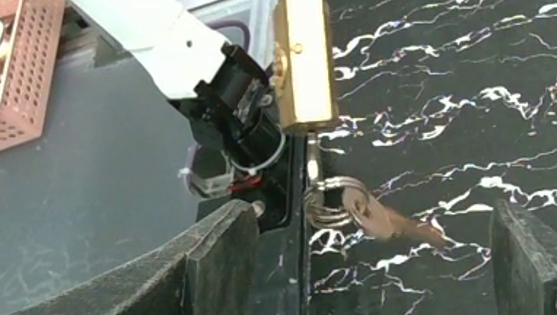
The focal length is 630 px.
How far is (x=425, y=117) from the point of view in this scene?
64.5 cm

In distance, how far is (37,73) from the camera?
3.221 ft

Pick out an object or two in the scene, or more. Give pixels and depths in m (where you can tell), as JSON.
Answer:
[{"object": "brass padlock", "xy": [304, 60], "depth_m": 0.125}, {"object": "key ring", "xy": [328, 203]}]

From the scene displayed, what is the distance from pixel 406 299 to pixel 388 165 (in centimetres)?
14.6

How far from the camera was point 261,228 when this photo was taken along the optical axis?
2.184 feet

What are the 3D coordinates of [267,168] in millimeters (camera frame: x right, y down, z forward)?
(-8, 11, 686)

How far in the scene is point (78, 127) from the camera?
36.38 inches

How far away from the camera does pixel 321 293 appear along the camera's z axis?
589mm

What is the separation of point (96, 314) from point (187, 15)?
51.8 centimetres

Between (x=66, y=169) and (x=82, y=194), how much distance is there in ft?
0.201

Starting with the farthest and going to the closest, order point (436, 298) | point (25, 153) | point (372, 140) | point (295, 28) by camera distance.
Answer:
point (25, 153), point (372, 140), point (436, 298), point (295, 28)

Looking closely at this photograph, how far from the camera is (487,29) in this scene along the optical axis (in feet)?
2.198

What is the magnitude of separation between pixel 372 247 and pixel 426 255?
5.5cm

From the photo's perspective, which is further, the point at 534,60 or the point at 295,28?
the point at 534,60

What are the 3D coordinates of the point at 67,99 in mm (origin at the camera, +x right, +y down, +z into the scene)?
(-292, -83, 972)

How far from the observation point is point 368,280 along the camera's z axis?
57.2 cm

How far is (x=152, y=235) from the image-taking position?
73.8 cm

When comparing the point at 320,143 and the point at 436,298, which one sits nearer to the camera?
the point at 436,298
